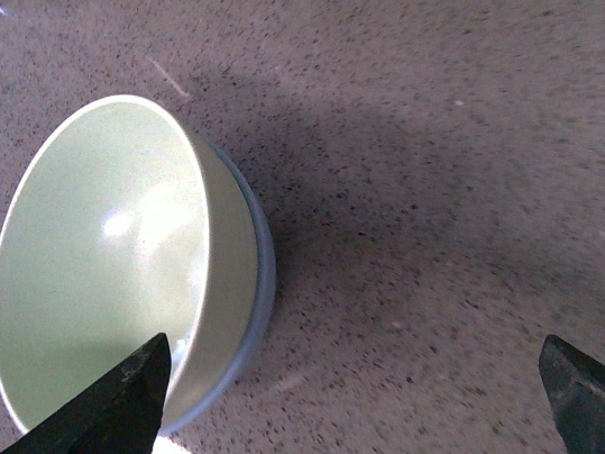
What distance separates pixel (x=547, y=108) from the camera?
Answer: 20.4cm
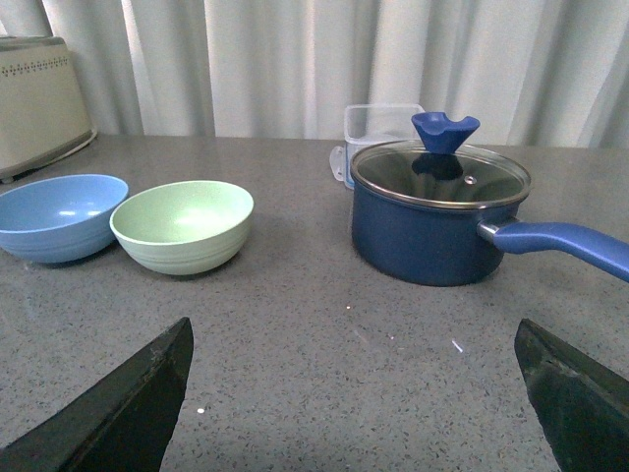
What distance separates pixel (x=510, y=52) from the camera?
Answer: 67.2cm
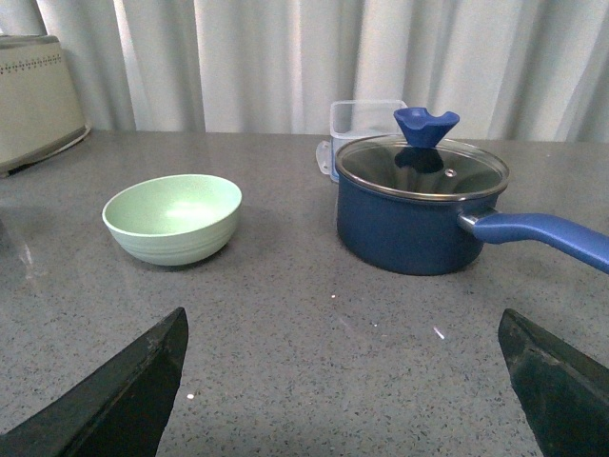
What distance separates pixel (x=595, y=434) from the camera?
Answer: 7.1cm
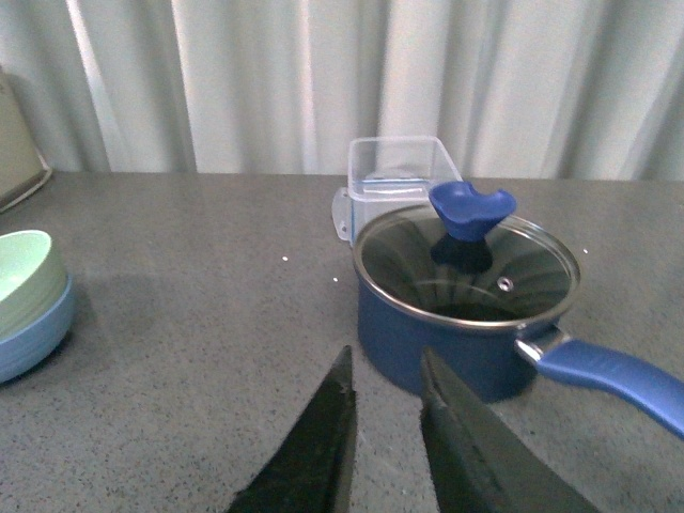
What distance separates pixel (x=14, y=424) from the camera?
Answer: 31.1cm
